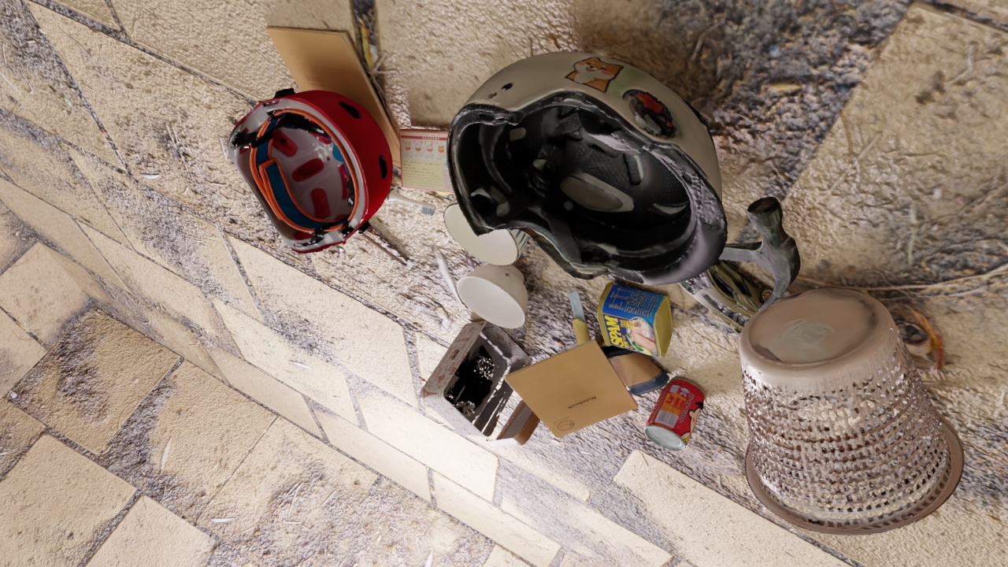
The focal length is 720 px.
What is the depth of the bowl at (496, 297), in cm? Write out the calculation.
Edge pixels: (458, 294), (527, 294)
True size ≈ 10.6 cm
Size in the image = 527 - 458 = 69 px
Depth = focal length × true size / size in the image = 720 × 10.6 / 69 = 110.6 cm
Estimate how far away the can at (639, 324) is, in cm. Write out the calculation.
Edge pixels: (597, 310), (672, 329)
True size ≈ 10.6 cm
Size in the image = √((672 - 597)² + (329 - 310)²) = 77 px
Depth = focal length × true size / size in the image = 720 × 10.6 / 77 = 99.1 cm
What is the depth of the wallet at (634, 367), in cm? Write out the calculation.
Edge pixels: (611, 345), (642, 394)
True size ≈ 9.0 cm
Size in the image = √((642 - 611)² + (394 - 345)²) = 58 px
Depth = focal length × true size / size in the image = 720 × 9.0 / 58 = 111.7 cm
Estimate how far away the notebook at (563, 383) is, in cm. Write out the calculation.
Edge pixels: (505, 378), (636, 407)
True size ≈ 20.7 cm
Size in the image = √((636 - 505)² + (407 - 378)²) = 134 px
Depth = focal length × true size / size in the image = 720 × 20.7 / 134 = 111.2 cm
